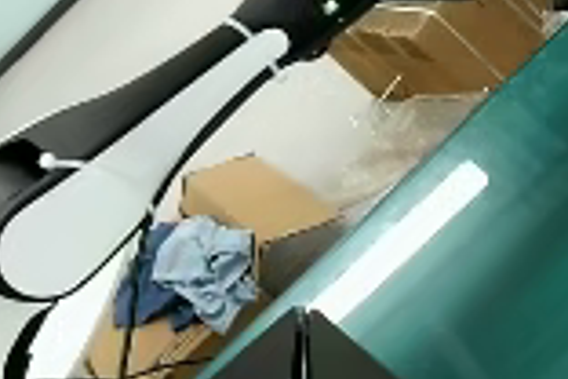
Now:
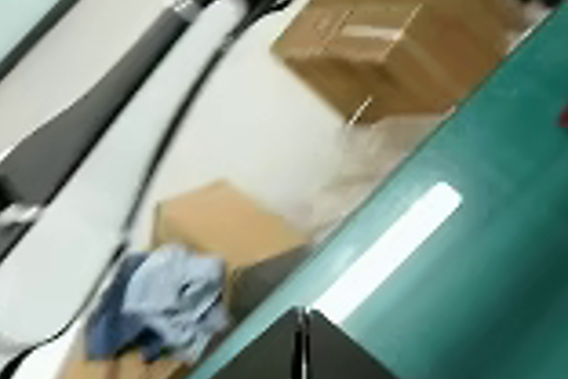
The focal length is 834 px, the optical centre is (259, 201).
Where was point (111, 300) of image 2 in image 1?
[137, 270]
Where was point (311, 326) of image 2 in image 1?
on the gripper
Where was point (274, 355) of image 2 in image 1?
on the gripper
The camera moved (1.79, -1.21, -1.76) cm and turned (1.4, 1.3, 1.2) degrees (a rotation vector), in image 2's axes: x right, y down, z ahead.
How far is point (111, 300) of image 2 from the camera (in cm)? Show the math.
Same point in image 1: (137, 270)
Lens distortion: small
Without the rotation = (137, 270) rotated by (-1.4, -1.3, -1.2) degrees = (119, 294)
Shift in x = 119 − 111 = 8 px, too small to triangulate
Estimated depth ≈ 134.1 cm
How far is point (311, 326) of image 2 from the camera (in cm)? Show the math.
Same point in image 1: it moves with the camera, so can't triangulate
Estimated depth ≈ 15.6 cm
